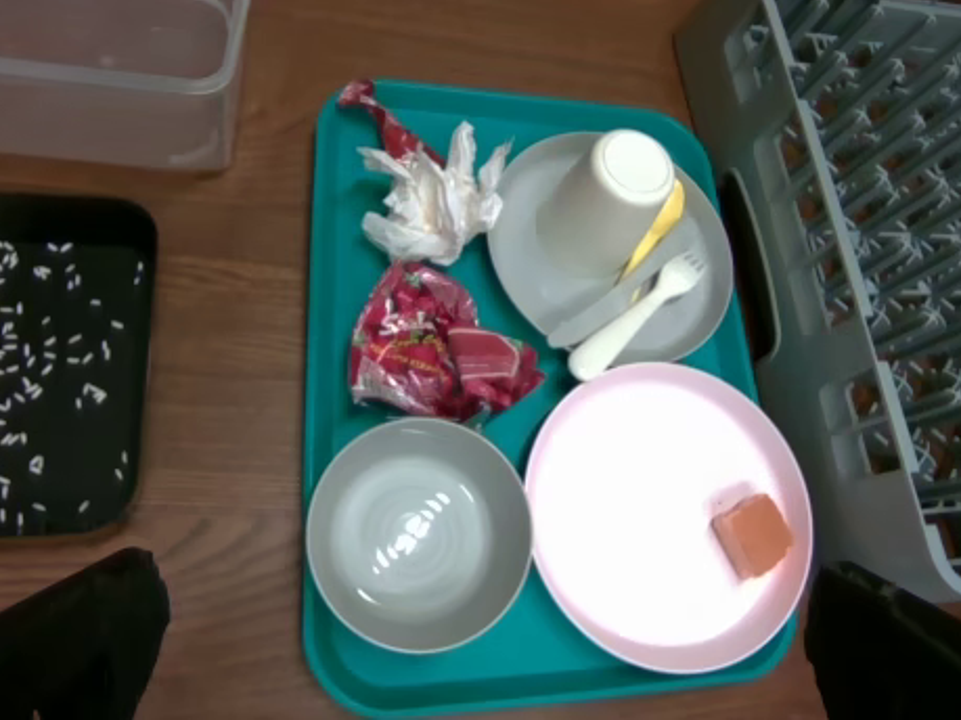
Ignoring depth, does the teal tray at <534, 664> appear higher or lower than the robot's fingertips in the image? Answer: Lower
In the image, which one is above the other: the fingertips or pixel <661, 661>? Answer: The fingertips
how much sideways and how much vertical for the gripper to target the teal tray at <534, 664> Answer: 2.7 cm to the right, then 26.5 cm down
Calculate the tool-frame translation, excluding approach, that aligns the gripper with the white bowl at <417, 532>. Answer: 4.0 cm to the left, then 19.7 cm down
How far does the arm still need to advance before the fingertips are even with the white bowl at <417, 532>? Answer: 23.3 cm
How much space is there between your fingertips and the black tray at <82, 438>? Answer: 35.6 cm
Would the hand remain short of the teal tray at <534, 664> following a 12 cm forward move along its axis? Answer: Yes
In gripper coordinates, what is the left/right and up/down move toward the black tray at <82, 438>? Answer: 22.3 cm to the left, then 13.8 cm down
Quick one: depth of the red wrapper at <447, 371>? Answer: 41.4 cm
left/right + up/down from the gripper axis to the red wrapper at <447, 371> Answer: 2.5 cm to the left, then 12.4 cm down
